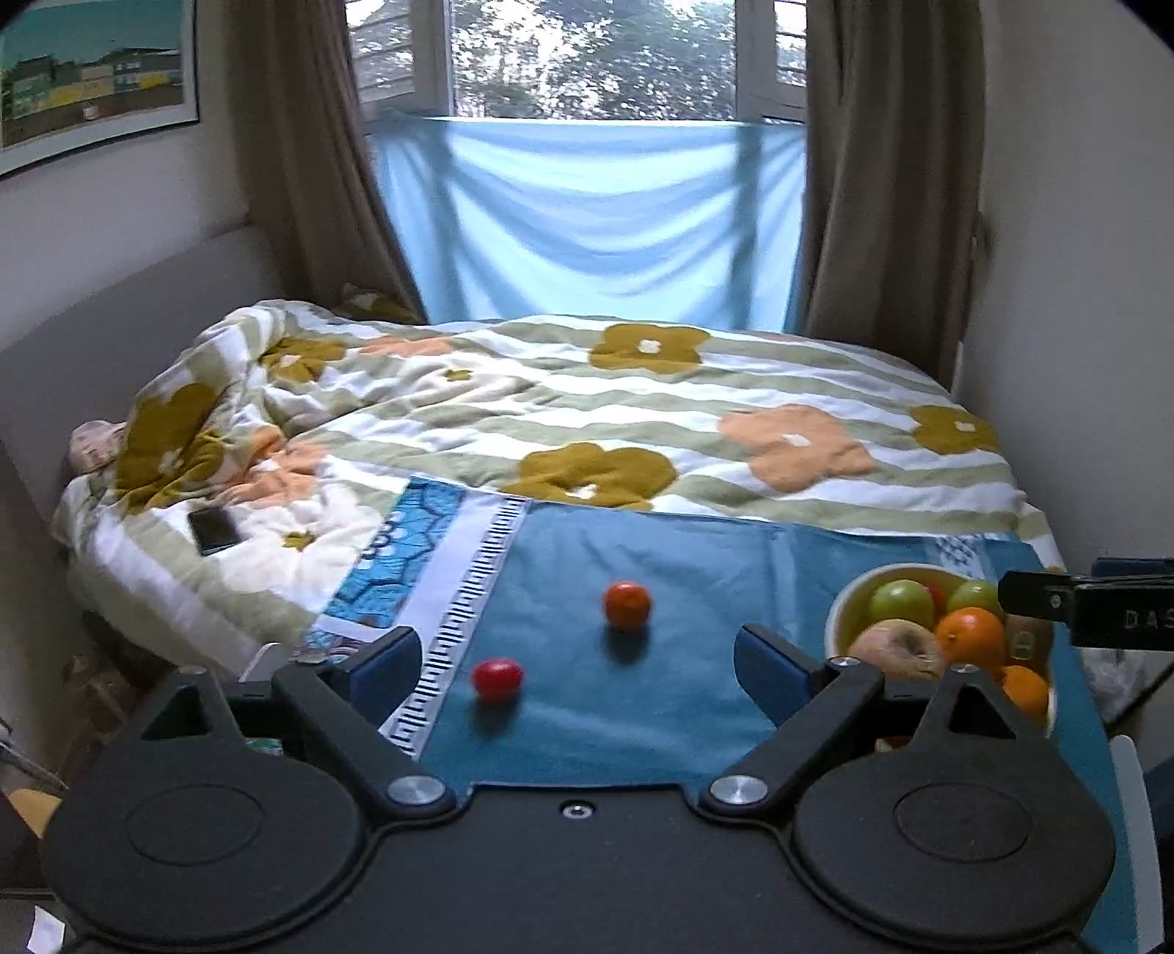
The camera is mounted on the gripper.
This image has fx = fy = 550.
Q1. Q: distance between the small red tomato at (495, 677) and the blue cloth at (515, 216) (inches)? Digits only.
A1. 60.5

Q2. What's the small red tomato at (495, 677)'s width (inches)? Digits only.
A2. 1.3

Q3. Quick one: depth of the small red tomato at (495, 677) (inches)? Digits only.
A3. 13.5

